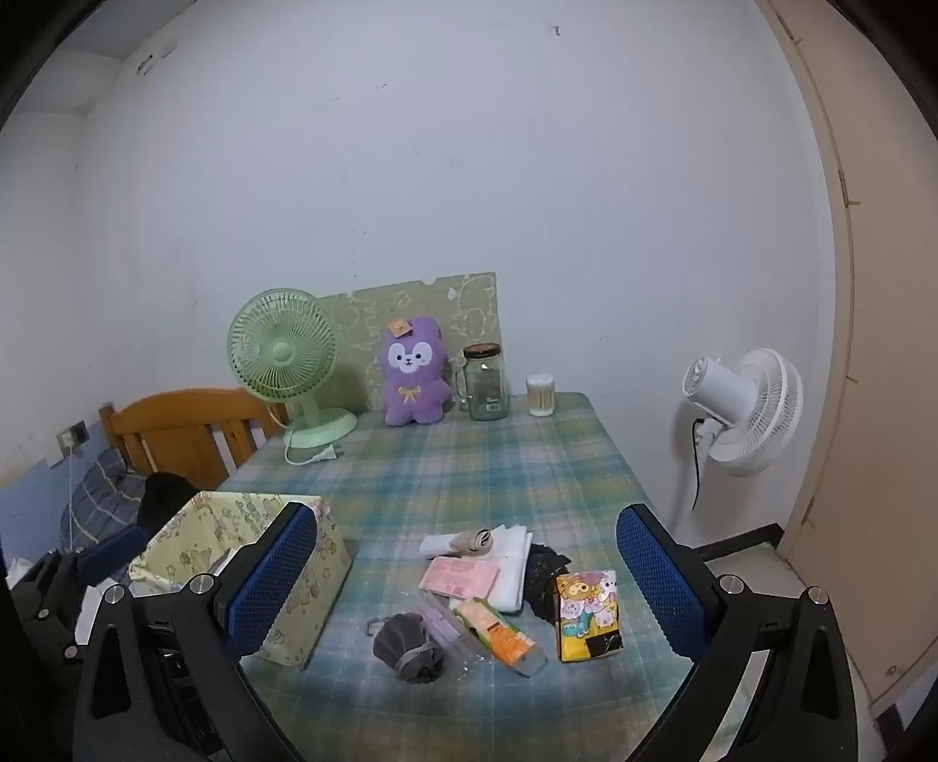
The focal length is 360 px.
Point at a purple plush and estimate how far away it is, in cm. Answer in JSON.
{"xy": [411, 361], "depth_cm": 71.3}
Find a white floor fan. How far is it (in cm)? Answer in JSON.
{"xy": [750, 400], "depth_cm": 57.3}
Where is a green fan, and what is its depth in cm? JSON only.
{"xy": [281, 337], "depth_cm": 57.9}
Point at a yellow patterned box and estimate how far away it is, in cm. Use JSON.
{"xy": [216, 522], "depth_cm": 36.5}
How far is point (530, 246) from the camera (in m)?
0.70
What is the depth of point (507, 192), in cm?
66.0
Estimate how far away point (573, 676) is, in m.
0.22
